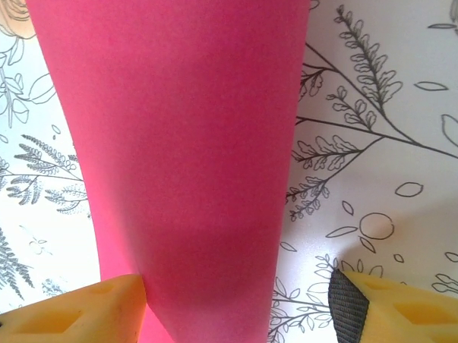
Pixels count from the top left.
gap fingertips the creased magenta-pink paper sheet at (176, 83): 63mm
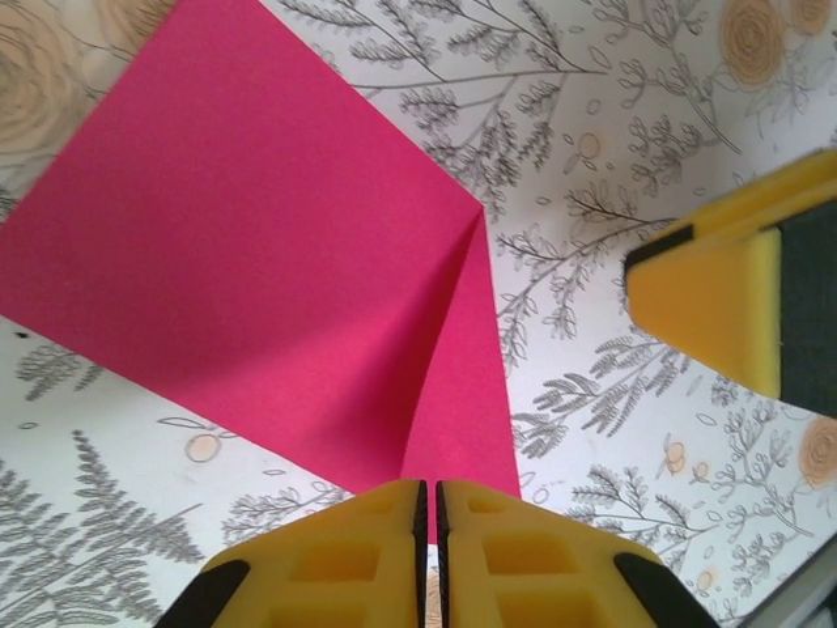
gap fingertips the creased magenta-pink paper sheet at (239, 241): 85mm
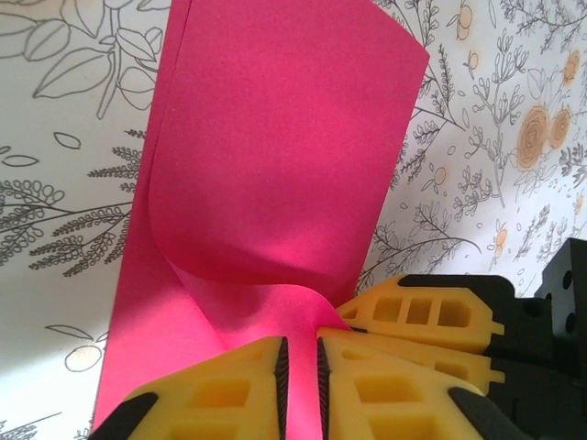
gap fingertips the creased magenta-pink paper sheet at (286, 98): 75mm
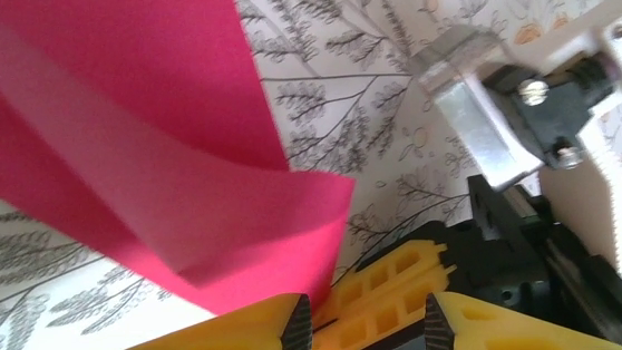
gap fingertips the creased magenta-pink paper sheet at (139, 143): 69mm
